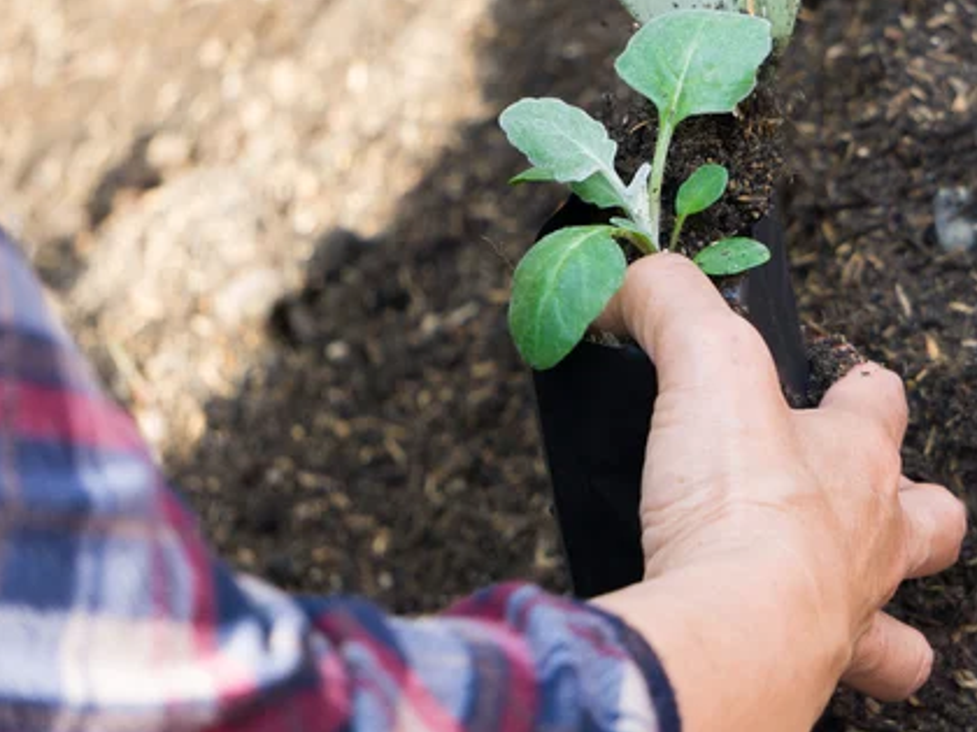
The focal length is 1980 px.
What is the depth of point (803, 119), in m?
0.828
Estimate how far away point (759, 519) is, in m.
0.554
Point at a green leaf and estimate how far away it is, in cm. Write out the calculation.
Pixel: (696, 61)
Edge pixels: (619, 75), (771, 45)
Span in pixels = sqrt((771 - 619)^2 + (75 - 45)^2) = 155 px
True span ≈ 4.9 cm
Depth = focal length * true span / span in pixels = 1980 * 4.9 / 155 = 62.6 cm
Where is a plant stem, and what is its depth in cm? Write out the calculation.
Pixel: (659, 170)
Edge pixels: (657, 245), (664, 112)
Span in pixels = sqrt((664 - 657)^2 + (245 - 112)^2) = 133 px
True span ≈ 4.3 cm
Depth = focal length * true span / span in pixels = 1980 * 4.3 / 133 = 64.0 cm
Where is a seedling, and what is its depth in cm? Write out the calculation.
Pixel: (589, 168)
Edge pixels: (524, 354), (724, 15)
Span in pixels = sqrt((724 - 524)^2 + (354 - 15)^2) = 394 px
True span ≈ 12.4 cm
Depth = focal length * true span / span in pixels = 1980 * 12.4 / 394 = 62.3 cm
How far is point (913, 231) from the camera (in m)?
0.774
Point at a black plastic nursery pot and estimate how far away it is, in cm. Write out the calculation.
Pixel: (624, 410)
Edge pixels: (564, 549), (773, 214)
Span in pixels = sqrt((773 - 564)^2 + (549 - 214)^2) = 395 px
True span ≈ 12.7 cm
Depth = focal length * true span / span in pixels = 1980 * 12.7 / 395 = 63.7 cm
